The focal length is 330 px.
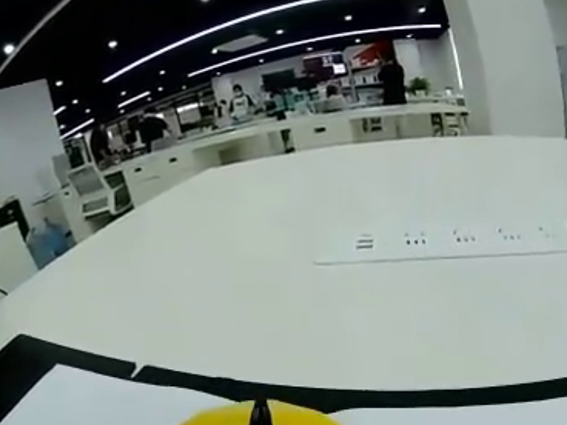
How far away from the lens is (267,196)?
470mm

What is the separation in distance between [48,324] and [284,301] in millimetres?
228

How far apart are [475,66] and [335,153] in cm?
214.5

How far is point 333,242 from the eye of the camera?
27.6 centimetres

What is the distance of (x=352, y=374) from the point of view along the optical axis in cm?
13.3

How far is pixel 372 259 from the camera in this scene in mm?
233

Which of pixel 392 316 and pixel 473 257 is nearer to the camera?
pixel 392 316

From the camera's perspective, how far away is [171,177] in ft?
7.95

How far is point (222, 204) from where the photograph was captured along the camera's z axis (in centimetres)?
49.2

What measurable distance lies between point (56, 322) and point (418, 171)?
19.23 inches

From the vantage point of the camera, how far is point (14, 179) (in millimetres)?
3210

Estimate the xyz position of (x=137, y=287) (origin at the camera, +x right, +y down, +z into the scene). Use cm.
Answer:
(-13.3, 6.5, 27.0)

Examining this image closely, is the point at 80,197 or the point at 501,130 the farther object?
the point at 80,197

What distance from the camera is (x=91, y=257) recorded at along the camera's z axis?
397mm

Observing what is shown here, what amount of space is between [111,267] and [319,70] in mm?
4836

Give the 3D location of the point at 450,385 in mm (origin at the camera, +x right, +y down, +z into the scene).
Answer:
(74, 70, 111)

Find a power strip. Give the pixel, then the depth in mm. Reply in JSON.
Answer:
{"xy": [473, 242], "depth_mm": 225}

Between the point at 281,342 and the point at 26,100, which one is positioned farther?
the point at 26,100
